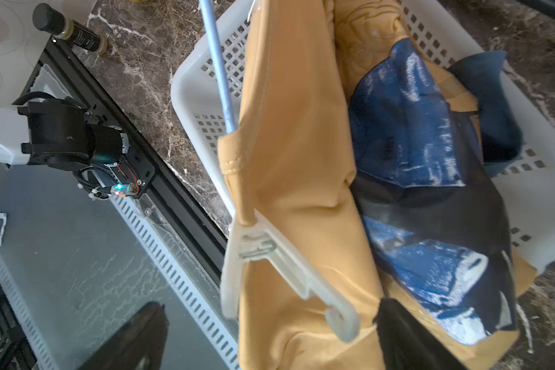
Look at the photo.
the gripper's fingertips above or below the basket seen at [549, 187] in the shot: below
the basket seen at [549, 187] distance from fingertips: 25 centimeters
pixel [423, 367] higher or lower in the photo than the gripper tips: lower
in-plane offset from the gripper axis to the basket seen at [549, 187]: right: 22 centimeters / down: 2 centimeters
